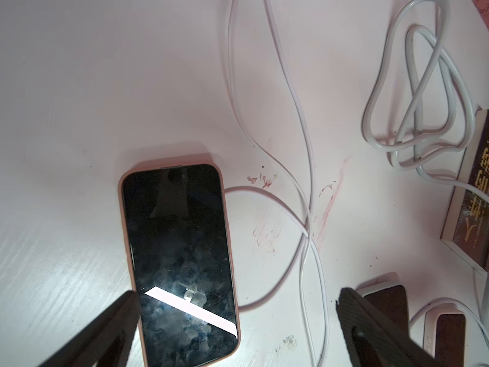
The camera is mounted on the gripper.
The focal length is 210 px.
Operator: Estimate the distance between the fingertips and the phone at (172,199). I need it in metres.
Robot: approx. 0.084 m
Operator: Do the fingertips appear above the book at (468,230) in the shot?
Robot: no
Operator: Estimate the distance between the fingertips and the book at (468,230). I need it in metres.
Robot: approx. 0.382 m
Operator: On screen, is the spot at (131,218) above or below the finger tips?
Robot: above
